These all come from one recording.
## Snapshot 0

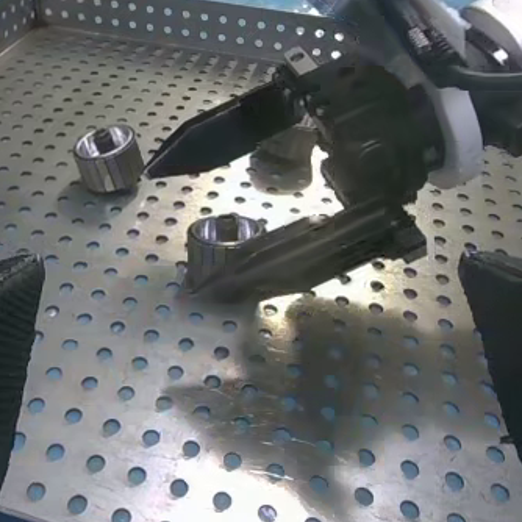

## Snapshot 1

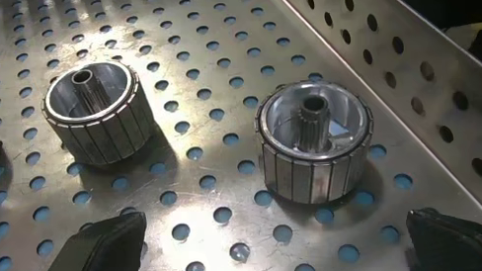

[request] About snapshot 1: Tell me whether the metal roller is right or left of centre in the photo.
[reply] Right.
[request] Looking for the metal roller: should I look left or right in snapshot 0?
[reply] Left.
